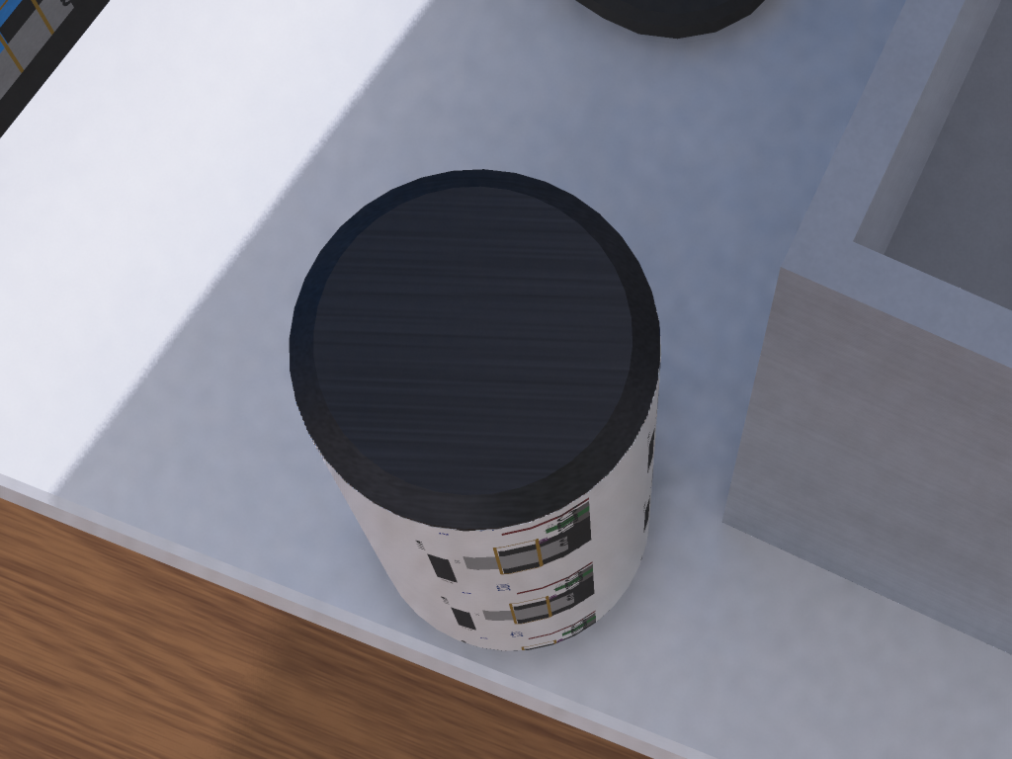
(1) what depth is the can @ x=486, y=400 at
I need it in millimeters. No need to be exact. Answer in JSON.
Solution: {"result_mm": 330}
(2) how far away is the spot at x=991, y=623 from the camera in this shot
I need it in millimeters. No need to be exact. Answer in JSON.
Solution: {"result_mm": 433}
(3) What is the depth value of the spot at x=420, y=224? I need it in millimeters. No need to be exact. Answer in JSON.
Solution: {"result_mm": 337}
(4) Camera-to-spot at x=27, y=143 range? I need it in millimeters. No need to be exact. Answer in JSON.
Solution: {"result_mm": 486}
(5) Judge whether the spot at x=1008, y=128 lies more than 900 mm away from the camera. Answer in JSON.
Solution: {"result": false}
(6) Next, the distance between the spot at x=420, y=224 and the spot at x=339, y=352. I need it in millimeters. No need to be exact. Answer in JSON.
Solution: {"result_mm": 22}
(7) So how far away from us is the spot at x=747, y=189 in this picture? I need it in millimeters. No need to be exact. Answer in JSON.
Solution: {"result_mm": 477}
